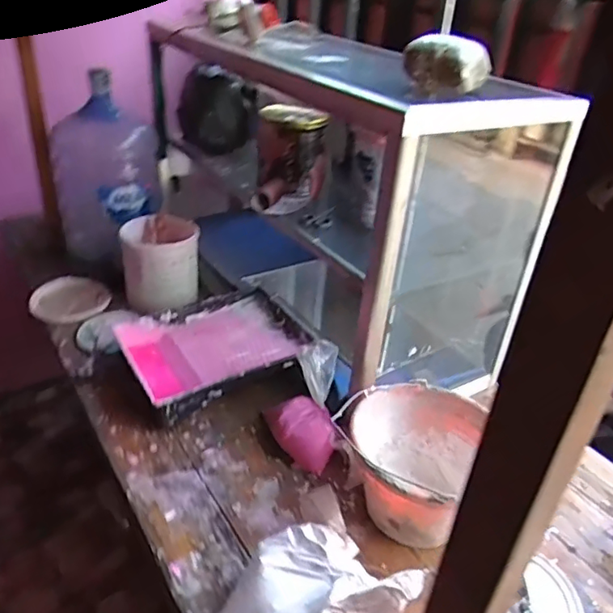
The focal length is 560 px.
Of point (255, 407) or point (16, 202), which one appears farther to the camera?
point (16, 202)

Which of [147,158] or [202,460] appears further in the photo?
[147,158]

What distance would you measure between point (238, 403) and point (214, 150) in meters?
0.674

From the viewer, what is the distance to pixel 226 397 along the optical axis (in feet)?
3.631

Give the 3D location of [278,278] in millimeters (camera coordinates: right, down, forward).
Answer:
(-101, -101, 2021)

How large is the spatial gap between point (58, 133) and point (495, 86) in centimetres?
104.9

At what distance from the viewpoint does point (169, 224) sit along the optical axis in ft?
4.539

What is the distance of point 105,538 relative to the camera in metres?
1.619

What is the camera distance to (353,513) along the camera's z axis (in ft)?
2.999

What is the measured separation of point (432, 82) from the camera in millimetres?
815

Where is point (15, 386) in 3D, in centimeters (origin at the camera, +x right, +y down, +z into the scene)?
(-105.0, 28.8, 201.7)

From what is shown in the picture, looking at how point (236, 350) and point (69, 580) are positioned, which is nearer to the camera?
point (236, 350)

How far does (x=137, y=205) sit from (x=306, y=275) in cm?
64.1

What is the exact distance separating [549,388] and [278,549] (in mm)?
570

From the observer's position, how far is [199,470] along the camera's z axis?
3.144 feet

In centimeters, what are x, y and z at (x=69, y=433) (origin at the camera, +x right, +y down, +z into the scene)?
(-83.3, 44.9, 196.7)

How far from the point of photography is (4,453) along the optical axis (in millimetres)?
1912

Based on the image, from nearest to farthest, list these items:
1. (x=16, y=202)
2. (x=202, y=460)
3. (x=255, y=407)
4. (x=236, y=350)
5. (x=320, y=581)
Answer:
(x=320, y=581) → (x=202, y=460) → (x=255, y=407) → (x=236, y=350) → (x=16, y=202)

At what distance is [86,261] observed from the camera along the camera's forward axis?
156.6 cm

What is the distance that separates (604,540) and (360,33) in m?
1.317

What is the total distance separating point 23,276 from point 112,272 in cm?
57.3

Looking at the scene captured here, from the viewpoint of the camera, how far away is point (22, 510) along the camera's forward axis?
5.530 feet

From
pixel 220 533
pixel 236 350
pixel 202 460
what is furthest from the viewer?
pixel 236 350
